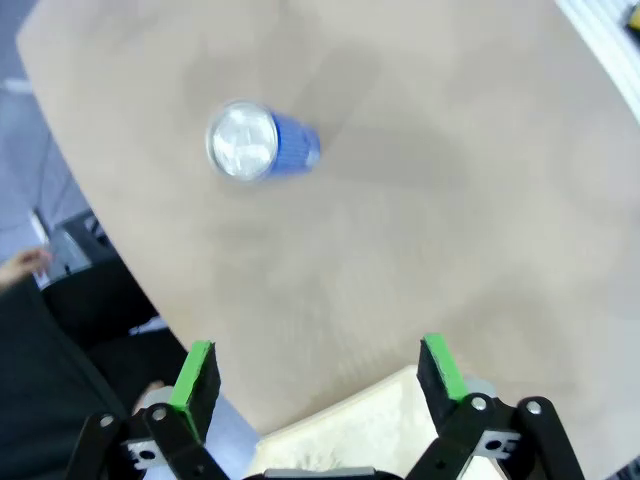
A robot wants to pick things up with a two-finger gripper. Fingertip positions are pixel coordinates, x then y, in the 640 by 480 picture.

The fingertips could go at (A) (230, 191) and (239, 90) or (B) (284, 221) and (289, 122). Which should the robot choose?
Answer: A

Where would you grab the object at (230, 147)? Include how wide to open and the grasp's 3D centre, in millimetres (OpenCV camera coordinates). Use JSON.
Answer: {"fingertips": [[249, 191], [266, 94]], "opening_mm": 73, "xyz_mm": [-45, -77, 258]}

